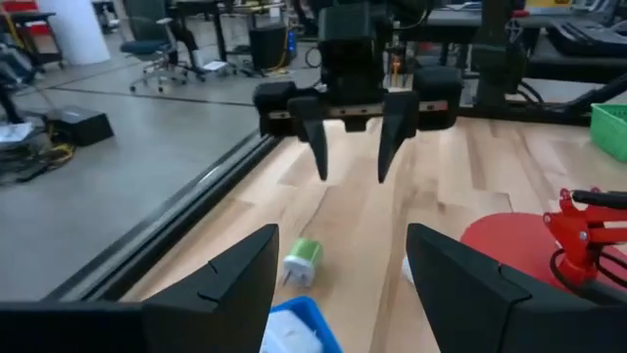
Q1. Horizontally in the image, which side of the little green plug adapter @ [301, 263] is the gripper on?
A1. right

Q2. Is the blue tray @ [304, 307] within 8.7 cm of the gripper's fingertips by straight-line distance? (Y/N)
A2. N.

